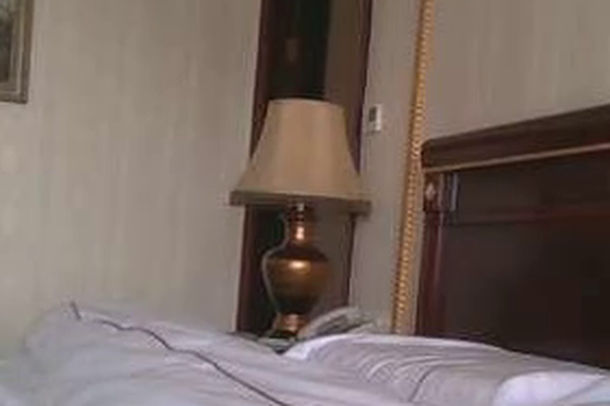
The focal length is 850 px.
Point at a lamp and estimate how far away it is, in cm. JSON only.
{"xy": [300, 170], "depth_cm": 244.8}
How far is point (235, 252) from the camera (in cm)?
378.2
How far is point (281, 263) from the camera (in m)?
2.533
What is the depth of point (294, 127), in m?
2.479
